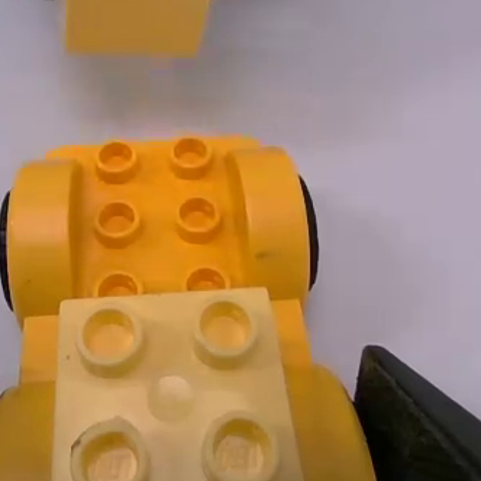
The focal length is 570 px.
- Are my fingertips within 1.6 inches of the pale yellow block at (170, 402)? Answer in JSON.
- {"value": true}
